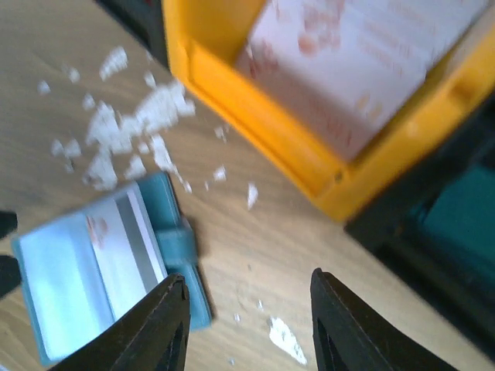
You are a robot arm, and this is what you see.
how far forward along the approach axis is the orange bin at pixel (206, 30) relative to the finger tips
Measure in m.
0.098

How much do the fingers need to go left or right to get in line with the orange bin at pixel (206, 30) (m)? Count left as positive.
+0.021

